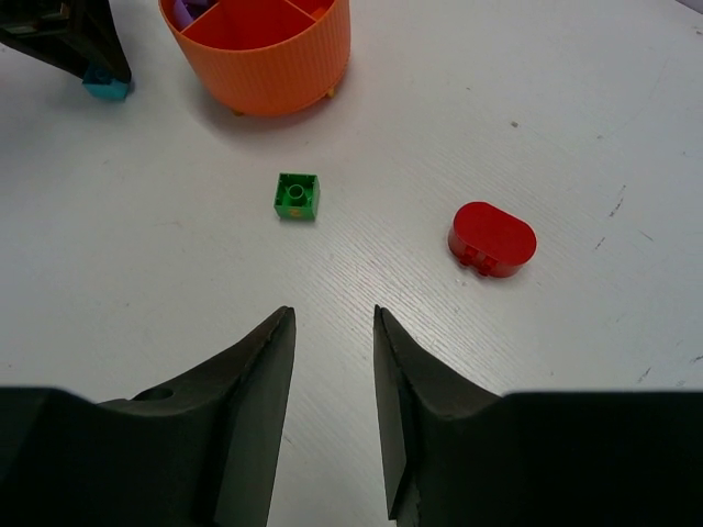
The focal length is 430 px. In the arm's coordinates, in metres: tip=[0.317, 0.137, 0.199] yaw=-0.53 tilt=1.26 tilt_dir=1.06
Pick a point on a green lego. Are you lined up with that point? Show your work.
Green lego: at (297, 202)
Where the gripper would land if lowered straight down: (356, 381)
Offset right in the image ≈ -0.049 m
Offset up in the image ≈ 0.141 m
Image right, in the arm's axes = (cos(yaw), sin(yaw)) = (cos(-0.53), sin(-0.53)) = (0.863, -0.506)
Image up, in the arm's axes = (-sin(yaw), cos(yaw)) = (0.506, 0.863)
Move = offset right × image right + offset up × image up = -0.049 × (0.863, -0.506) + 0.141 × (0.506, 0.863) = (0.029, 0.146) m
Goal = tip + move = (0.317, 0.137) + (0.029, 0.146) = (0.346, 0.283) m
Distance to move = √(0.029² + 0.146²) = 0.149 m
Lined up (within 0.02 m)? 0.149 ≥ 0.02, so no
